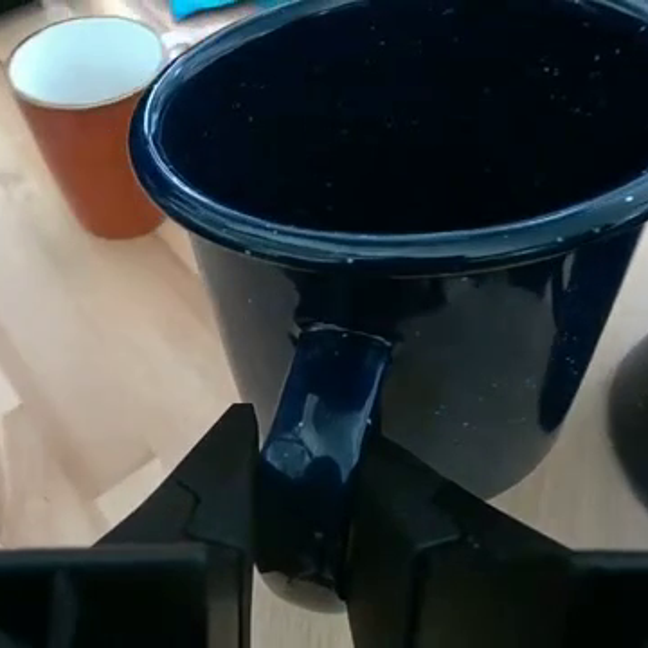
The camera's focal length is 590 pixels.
Measure the width of the handle at (x=314, y=443) from the image. I need it in m. Leave out the unit. Answer: 0.014
Quick question, how long is the handle at (x=314, y=443), in m? Leave out the unit. Answer: 0.042
the dark mug at (x=414, y=159) or the handle at (x=314, y=443) nearer to camera Answer: handle
